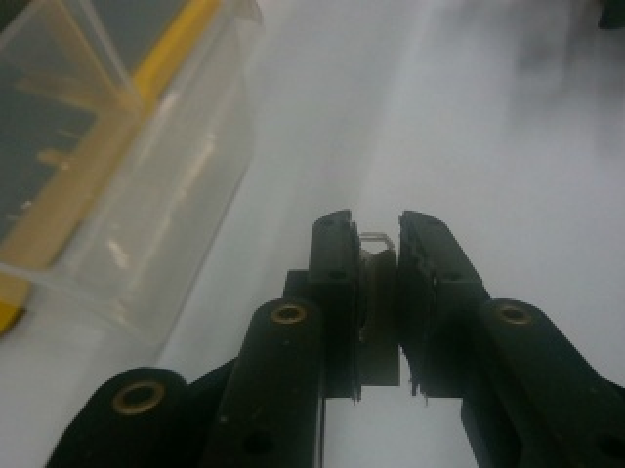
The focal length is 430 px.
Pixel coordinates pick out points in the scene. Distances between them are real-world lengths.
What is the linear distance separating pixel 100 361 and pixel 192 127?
123mm

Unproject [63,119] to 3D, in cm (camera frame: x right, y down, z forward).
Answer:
(-10.5, -4.9, 18.5)

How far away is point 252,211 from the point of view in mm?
229

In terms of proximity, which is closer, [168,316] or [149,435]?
[149,435]

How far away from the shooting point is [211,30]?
0.142 meters

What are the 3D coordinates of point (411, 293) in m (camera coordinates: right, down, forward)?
(0.020, 0.012, 0.084)

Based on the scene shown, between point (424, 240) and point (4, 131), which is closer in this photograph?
point (424, 240)

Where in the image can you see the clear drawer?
[69,166]

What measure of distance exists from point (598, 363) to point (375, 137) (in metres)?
0.162

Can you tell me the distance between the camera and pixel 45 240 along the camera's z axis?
199 mm

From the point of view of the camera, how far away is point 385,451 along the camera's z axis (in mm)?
172

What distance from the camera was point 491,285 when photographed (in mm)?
202

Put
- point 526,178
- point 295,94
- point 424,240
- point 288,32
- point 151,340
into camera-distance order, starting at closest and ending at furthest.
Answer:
1. point 424,240
2. point 151,340
3. point 526,178
4. point 295,94
5. point 288,32

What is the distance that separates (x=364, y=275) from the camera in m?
0.092

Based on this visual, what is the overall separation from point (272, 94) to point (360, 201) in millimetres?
96

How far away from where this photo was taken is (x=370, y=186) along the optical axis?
0.233 metres

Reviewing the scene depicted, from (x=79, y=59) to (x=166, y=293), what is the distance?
10.6cm

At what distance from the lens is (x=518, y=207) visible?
0.222 meters
